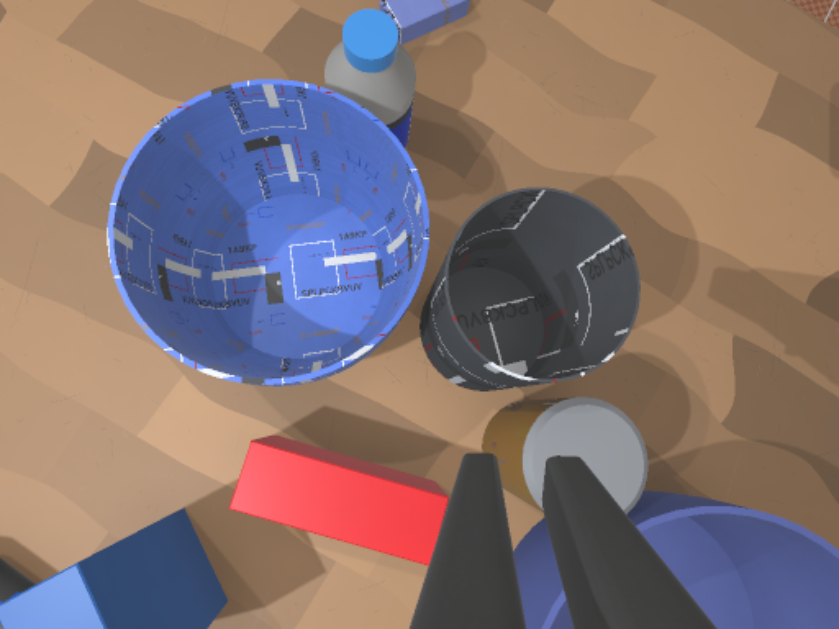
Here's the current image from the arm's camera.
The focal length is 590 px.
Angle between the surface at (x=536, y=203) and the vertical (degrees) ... 0°
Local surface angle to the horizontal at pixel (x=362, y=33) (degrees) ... 0°
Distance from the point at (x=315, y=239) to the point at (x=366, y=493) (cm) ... 18 centimeters
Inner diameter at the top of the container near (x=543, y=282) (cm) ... 9 centimeters
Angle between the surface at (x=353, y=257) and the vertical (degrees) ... 90°
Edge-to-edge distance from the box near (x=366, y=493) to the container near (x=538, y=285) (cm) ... 7 centimeters
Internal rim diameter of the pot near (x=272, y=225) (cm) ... 16 centimeters
